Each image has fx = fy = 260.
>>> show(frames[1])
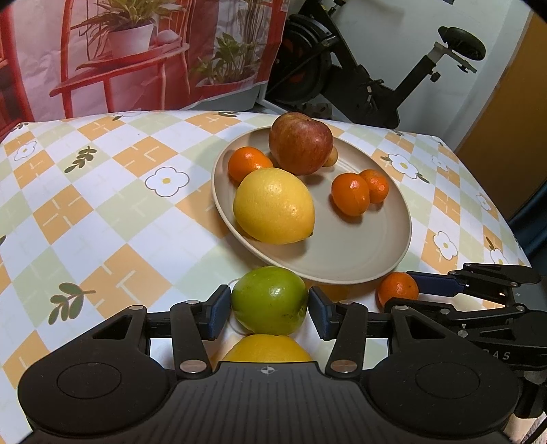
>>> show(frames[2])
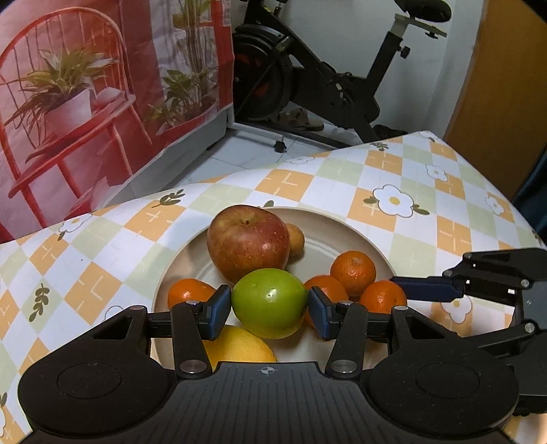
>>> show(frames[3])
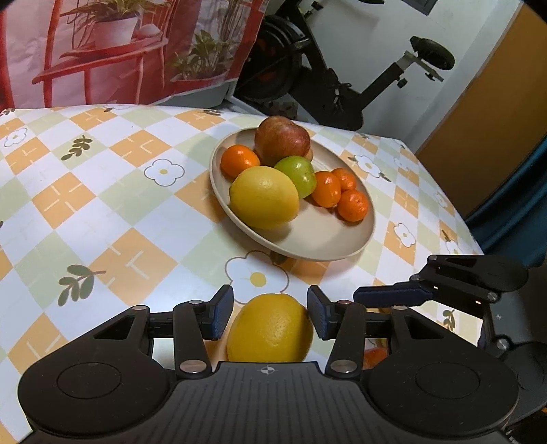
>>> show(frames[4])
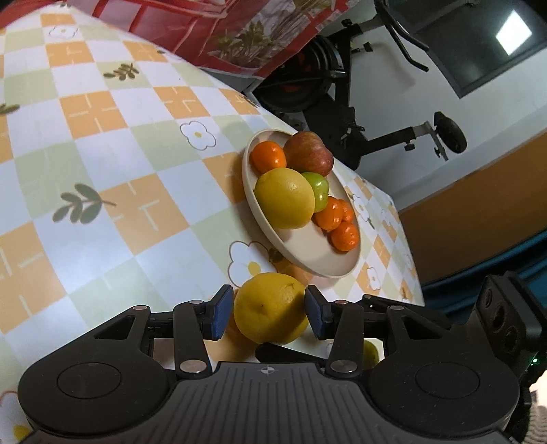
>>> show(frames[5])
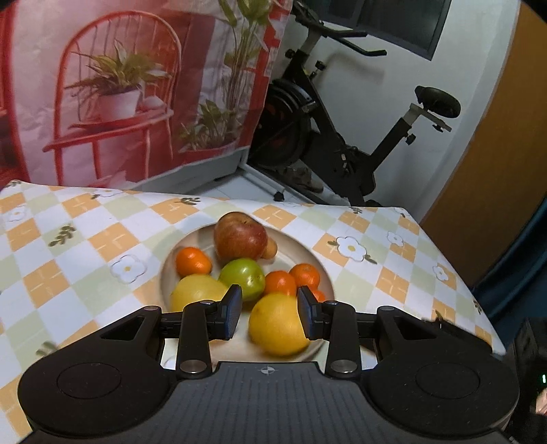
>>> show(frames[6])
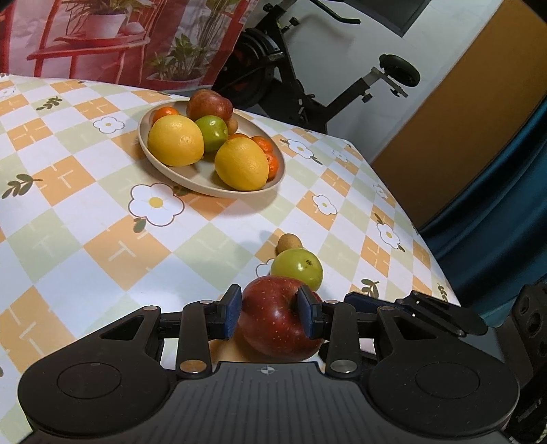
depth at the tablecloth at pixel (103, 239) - 7.1 in
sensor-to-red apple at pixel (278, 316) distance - 5.7 in
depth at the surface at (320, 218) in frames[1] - 9.2 in
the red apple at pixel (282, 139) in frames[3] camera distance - 10.2 in
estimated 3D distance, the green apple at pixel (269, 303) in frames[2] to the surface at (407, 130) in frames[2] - 52.9 in
